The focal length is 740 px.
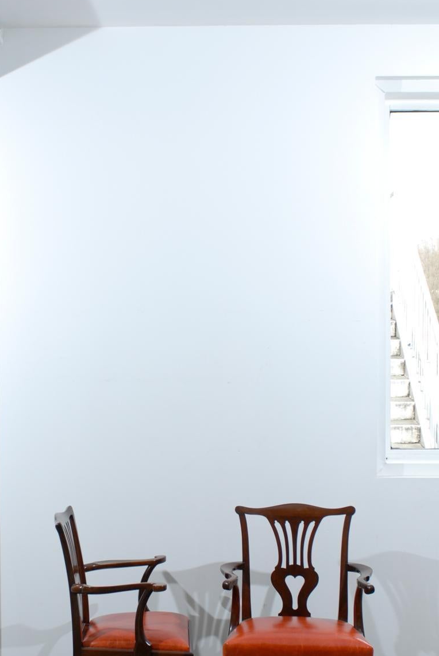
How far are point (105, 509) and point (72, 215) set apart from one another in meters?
1.44

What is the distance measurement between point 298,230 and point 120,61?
119 cm

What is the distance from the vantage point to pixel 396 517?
3563mm

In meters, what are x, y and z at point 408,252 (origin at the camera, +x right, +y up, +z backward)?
(0.96, 0.38, -3.84)

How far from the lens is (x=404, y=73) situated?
372cm

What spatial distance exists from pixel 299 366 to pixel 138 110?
1464 millimetres

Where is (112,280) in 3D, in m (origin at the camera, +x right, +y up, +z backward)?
(-0.52, 0.23, -3.63)

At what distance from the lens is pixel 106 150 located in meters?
3.66

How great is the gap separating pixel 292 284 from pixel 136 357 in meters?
0.84

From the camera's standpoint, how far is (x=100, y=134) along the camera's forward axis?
3.66m

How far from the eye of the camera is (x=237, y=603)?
3080mm

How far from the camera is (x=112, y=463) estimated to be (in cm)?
357

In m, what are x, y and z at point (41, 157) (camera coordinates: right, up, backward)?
(-0.87, 0.83, -3.66)

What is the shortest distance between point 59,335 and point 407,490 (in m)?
1.85

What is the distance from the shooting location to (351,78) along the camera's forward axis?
3699mm

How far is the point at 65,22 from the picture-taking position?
11.9 feet

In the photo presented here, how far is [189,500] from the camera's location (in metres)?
3.56

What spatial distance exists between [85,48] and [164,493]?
7.20ft
